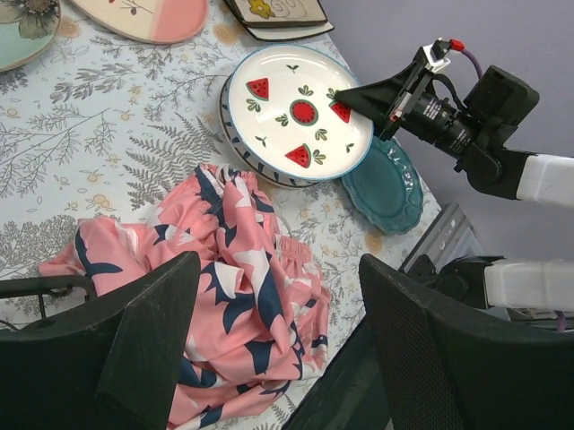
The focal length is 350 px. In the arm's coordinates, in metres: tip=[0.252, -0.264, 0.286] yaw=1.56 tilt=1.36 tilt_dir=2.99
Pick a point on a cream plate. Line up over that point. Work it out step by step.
Cream plate: at (306, 134)
Where the gripper would land: (133, 329)
Gap right in the image ≈ 0.161 m
Gap up in the image ≈ 0.258 m
Image right, in the arm's axes = (cos(yaw), sin(yaw)) = (cos(1.56), sin(1.56)) = (0.011, 1.000)
Image up, in the arm's axes = (-sin(yaw), cos(yaw)) = (-1.000, 0.011)
Move = gap right × image right + gap up × image up = 0.161 × (0.011, 1.000) + 0.258 × (-1.000, 0.011) = (-0.256, 0.164) m
Target = tip + move = (0.252, -0.264) + (-0.256, 0.164) = (-0.004, -0.100) m
Distance to move = √((-0.256)² + 0.164²) = 0.304 m
Lined up already (within 0.02 m)? 0.304 ≥ 0.02, so no
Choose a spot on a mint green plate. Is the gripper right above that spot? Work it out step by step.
Mint green plate: at (29, 22)
Where the gripper would land: (133, 329)
Gap right in the image ≈ -0.167 m
Gap up in the image ≈ 0.298 m
Image right, in the arm's axes = (cos(yaw), sin(yaw)) = (cos(1.56), sin(1.56)) = (0.011, 1.000)
Image up, in the arm's axes = (-sin(yaw), cos(yaw)) = (-1.000, 0.011)
Move = gap right × image right + gap up × image up = -0.167 × (0.011, 1.000) + 0.298 × (-1.000, 0.011) = (-0.300, -0.164) m
Target = tip + move = (0.252, -0.264) + (-0.300, -0.164) = (-0.048, -0.428) m
Distance to move = √((-0.300)² + (-0.164)²) = 0.342 m
Lined up (within 0.02 m)? 0.342 ≥ 0.02, so no
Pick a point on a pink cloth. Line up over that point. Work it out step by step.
Pink cloth: at (257, 335)
Where the gripper would land: (133, 329)
Gap right in the image ≈ 0.093 m
Gap up in the image ≈ -0.007 m
Image right, in the arm's axes = (cos(yaw), sin(yaw)) = (cos(1.56), sin(1.56)) = (0.011, 1.000)
Image up, in the arm's axes = (-sin(yaw), cos(yaw)) = (-1.000, 0.011)
Move = gap right × image right + gap up × image up = 0.093 × (0.011, 1.000) + (-0.007) × (-1.000, 0.011) = (0.008, 0.093) m
Target = tip + move = (0.252, -0.264) + (0.008, 0.093) = (0.260, -0.171) m
Distance to move = √(0.008² + 0.093²) = 0.093 m
Lined up already (within 0.02 m)? 0.093 ≥ 0.02, so no
